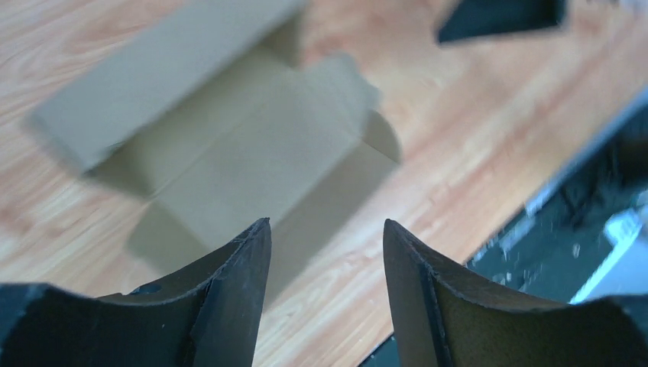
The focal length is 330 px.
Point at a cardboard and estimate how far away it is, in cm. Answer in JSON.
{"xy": [239, 138], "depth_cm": 29.9}
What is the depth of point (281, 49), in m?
0.315
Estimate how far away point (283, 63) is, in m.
0.314
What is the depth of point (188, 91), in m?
0.200
